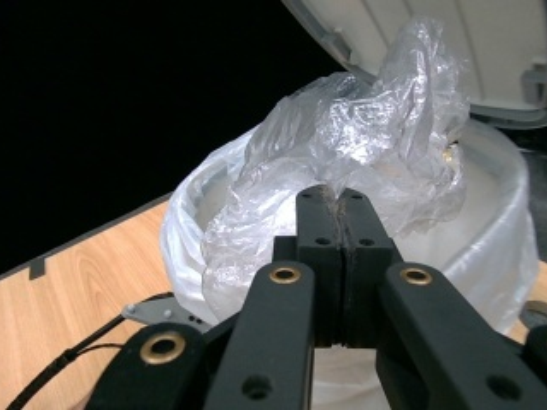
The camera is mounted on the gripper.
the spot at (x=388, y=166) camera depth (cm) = 14
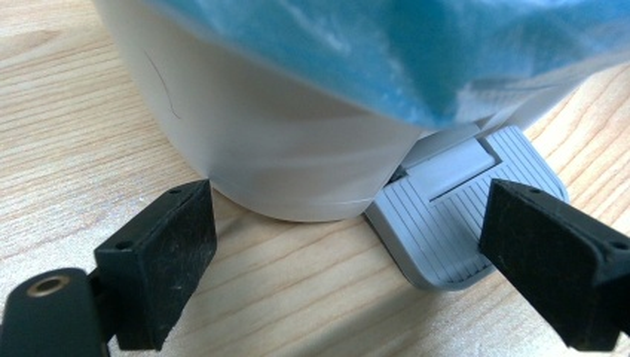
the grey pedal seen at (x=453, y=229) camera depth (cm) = 10
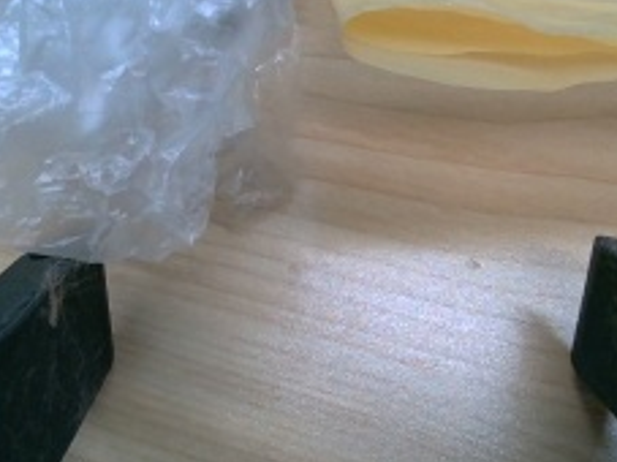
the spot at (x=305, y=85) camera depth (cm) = 13
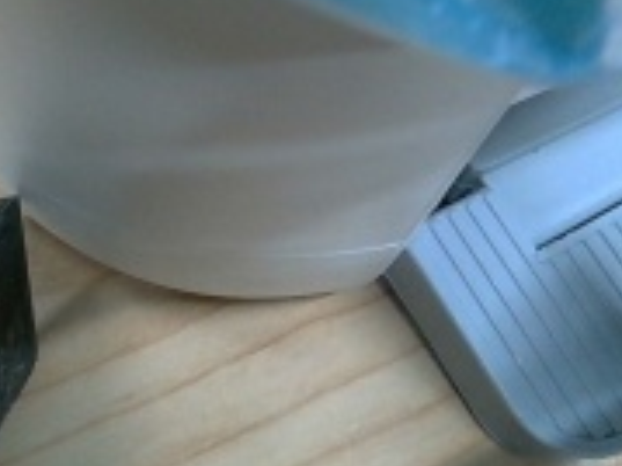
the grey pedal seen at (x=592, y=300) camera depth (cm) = 11
